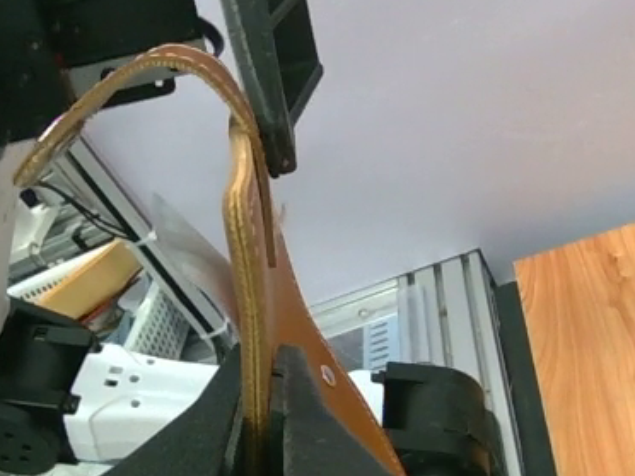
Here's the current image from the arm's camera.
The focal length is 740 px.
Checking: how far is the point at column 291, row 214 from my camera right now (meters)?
It's 0.746 m away.
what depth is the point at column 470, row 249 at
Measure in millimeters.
Somewhere near 755 mm.
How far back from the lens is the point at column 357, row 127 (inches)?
Depth: 26.9 in.
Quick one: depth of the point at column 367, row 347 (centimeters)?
It's about 72.2 cm away.
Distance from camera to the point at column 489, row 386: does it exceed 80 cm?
no
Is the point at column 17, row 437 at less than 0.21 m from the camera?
no
